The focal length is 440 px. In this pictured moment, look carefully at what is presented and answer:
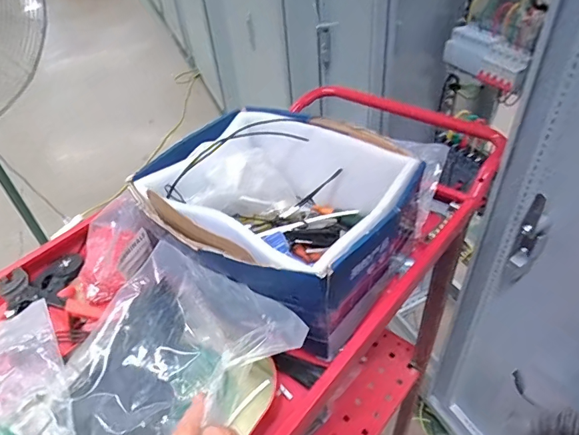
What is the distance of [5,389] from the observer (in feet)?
1.346

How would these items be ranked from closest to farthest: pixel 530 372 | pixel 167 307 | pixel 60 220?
1. pixel 167 307
2. pixel 530 372
3. pixel 60 220

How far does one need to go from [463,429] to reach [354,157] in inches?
33.48

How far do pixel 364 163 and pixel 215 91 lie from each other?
2.222m

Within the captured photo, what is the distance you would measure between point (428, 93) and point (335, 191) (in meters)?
0.630

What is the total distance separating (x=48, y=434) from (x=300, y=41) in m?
1.289

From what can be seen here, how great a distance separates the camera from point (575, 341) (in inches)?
28.12

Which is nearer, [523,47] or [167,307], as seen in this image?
[167,307]

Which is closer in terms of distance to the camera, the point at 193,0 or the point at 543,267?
the point at 543,267

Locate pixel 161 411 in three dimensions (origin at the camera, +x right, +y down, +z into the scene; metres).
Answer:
(-0.113, 0.172, 0.392)

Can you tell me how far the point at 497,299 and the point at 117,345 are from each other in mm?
650

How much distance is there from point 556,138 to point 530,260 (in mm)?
215

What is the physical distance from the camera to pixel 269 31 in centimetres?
151.9

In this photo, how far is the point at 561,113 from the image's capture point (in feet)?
1.843

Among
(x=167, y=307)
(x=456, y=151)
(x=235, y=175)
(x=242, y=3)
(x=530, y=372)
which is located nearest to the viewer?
(x=167, y=307)

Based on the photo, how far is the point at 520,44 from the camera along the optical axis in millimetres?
845

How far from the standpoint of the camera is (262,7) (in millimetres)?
1498

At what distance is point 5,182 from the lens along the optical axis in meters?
1.501

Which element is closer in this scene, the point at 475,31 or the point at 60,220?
the point at 475,31

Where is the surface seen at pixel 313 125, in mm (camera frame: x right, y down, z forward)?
(29, -113, 546)

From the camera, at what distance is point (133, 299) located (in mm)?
451

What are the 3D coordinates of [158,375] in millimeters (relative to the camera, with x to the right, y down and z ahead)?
(-122, 147, 411)

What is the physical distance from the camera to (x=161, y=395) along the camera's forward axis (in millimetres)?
402
